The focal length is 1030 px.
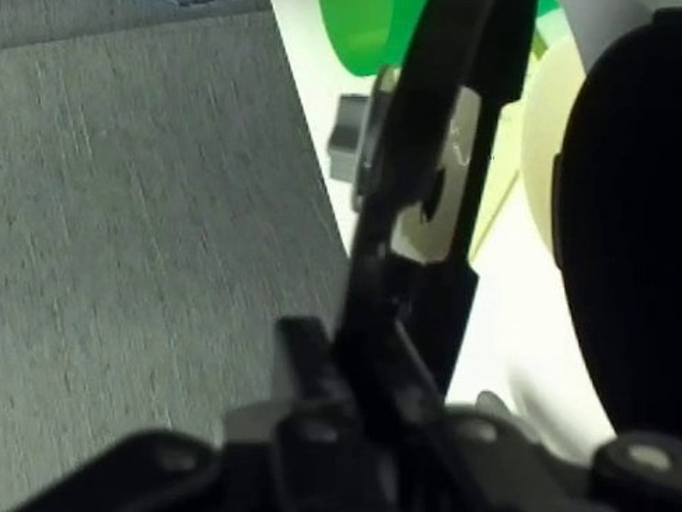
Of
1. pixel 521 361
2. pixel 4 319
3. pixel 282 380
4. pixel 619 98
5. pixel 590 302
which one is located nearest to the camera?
pixel 282 380

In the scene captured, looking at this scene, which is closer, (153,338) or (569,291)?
(569,291)

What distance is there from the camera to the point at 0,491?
83.8 centimetres

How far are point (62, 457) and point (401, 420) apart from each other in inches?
30.48

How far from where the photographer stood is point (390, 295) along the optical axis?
165 mm

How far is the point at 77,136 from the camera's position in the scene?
980 mm

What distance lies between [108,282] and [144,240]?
0.178 feet

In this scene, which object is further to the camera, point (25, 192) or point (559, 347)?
point (25, 192)

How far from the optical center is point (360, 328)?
0.163 m

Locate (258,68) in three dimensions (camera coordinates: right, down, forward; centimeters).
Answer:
(-8.5, -19.1, 104.9)

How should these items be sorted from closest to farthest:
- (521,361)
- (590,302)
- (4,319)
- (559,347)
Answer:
(590,302) → (559,347) → (521,361) → (4,319)

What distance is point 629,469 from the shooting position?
0.126 metres

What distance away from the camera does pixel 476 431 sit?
133 mm

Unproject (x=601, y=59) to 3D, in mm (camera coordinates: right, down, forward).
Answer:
(58, -45, 249)

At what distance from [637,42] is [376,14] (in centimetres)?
20.2

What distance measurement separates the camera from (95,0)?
1042 millimetres

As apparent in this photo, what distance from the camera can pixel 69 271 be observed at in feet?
3.034

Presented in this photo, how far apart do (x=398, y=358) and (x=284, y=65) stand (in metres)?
0.931

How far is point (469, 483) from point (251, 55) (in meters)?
0.967

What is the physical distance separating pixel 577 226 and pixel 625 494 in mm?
166

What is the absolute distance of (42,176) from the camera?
3.137ft

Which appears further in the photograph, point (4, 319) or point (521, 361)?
point (4, 319)

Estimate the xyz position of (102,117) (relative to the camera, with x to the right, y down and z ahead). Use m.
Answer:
(-0.235, -0.138, 0.994)
